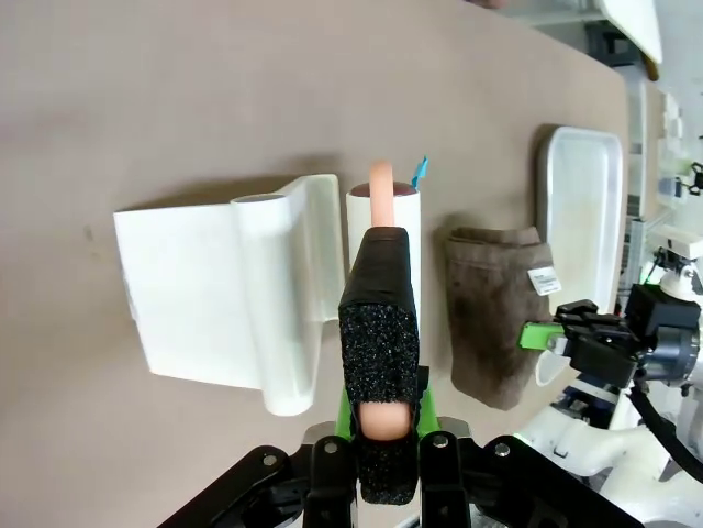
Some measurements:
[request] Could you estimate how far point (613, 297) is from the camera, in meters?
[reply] Roughly 0.722 meters.
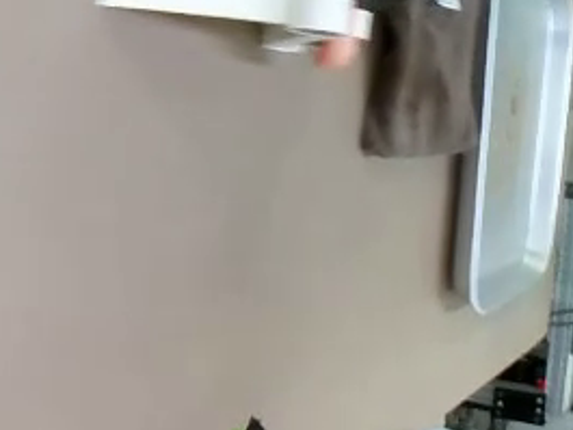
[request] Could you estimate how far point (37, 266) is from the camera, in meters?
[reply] Roughly 0.330 meters.
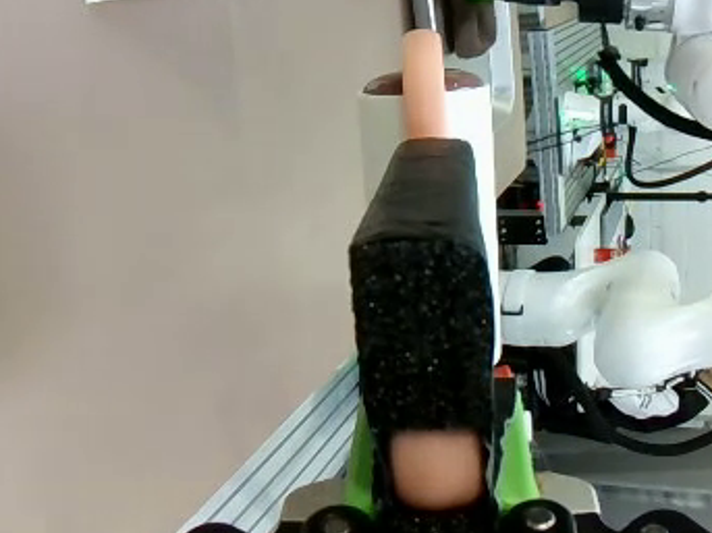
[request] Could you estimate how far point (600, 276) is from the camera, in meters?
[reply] Roughly 1.064 meters.
